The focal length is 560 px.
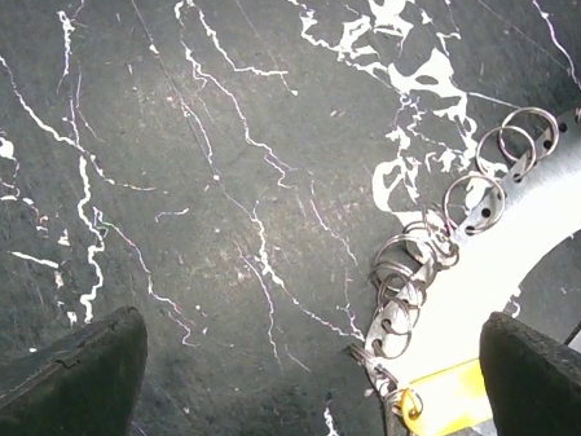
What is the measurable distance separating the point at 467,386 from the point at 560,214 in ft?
0.270

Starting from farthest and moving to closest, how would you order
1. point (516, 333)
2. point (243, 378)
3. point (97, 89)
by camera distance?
point (97, 89)
point (243, 378)
point (516, 333)

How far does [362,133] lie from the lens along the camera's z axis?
0.755 feet

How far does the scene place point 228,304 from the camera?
212mm

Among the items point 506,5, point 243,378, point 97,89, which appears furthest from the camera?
point 506,5

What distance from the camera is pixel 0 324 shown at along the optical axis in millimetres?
205

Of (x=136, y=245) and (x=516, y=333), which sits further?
(x=136, y=245)

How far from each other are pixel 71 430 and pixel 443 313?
149 mm

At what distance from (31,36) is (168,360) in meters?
0.139

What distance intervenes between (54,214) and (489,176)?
170 mm

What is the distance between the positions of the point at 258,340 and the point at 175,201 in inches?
2.46

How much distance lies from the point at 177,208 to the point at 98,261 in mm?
35

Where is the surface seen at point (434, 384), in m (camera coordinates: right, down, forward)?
(0.055, 0.063, 0.206)

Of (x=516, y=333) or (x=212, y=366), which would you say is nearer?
(x=516, y=333)

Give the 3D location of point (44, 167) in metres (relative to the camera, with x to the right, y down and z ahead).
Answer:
(-0.093, -0.019, 0.219)

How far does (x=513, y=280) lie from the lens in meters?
0.220

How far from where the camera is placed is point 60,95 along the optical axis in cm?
22.6

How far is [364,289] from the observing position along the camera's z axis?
21.6 cm

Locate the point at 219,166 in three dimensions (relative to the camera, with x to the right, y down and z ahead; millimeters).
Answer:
(-28, -20, 223)

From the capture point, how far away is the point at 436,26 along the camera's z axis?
0.243 meters

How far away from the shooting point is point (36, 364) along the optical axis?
4.07 inches

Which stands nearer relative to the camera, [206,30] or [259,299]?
[259,299]

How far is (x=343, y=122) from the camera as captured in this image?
23.1 cm
